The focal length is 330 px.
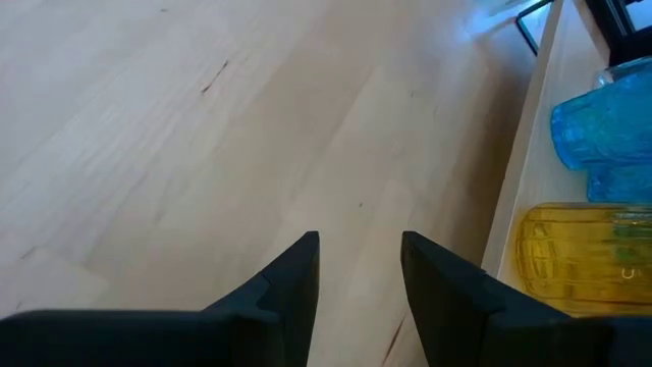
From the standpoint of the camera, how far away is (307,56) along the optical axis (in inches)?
7.36

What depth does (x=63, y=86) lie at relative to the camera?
12.2 centimetres

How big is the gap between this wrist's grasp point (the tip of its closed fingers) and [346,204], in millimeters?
81

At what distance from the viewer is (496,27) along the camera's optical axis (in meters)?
0.320

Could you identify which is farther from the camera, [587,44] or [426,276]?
[587,44]

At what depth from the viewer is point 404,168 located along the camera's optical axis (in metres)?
0.221

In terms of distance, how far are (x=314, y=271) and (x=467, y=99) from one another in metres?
0.242

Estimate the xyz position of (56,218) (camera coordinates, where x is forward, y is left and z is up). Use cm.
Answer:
(11.6, 9.7, -1.1)

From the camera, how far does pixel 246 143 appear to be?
16.0cm

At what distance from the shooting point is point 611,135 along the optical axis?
225 millimetres

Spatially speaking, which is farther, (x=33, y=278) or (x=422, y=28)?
(x=422, y=28)

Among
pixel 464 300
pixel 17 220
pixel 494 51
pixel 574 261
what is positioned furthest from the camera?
pixel 494 51

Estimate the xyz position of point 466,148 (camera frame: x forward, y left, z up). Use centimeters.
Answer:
(26.4, -11.0, 3.1)

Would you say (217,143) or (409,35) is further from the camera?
(409,35)

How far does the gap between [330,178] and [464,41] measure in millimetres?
194

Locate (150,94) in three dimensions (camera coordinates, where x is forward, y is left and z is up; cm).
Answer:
(13.8, 7.5, 3.9)

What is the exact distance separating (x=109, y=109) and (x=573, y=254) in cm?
24.1

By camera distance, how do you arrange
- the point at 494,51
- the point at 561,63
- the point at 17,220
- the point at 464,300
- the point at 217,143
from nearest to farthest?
the point at 464,300 → the point at 17,220 → the point at 217,143 → the point at 561,63 → the point at 494,51

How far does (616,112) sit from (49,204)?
31.9 centimetres

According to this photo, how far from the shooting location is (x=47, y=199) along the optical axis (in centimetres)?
11.5

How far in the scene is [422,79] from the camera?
244 mm

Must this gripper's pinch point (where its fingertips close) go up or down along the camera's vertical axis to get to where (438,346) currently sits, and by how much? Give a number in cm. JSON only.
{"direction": "down", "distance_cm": 1.9}

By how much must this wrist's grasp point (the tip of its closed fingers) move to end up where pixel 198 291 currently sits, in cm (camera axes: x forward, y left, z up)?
(3.0, 6.6, -2.5)

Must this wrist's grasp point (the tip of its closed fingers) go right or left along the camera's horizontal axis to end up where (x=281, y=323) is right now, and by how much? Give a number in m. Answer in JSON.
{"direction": "left", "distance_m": 0.018}

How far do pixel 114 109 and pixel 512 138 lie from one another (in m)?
0.316

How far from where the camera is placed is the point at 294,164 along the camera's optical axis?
0.174 m

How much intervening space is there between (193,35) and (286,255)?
4.80 inches
